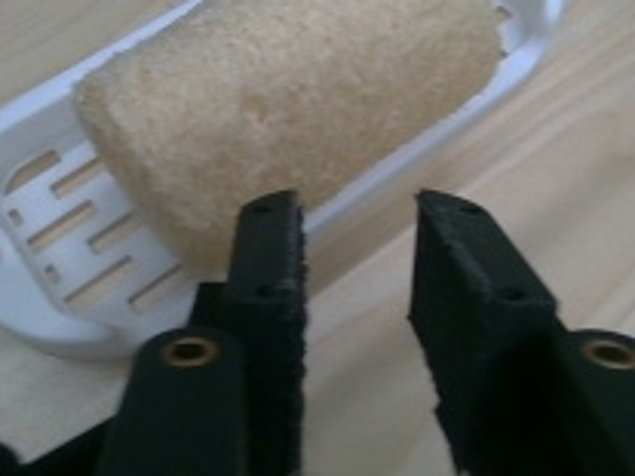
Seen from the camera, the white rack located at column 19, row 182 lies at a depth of 6.3 inches.
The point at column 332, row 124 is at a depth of 5.3 inches.
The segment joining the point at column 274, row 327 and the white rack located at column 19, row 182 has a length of 4.3 inches.
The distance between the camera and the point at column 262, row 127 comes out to 5.1 inches.
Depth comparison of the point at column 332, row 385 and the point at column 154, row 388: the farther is the point at column 332, row 385.
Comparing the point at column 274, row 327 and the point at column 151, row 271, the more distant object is the point at column 151, row 271.
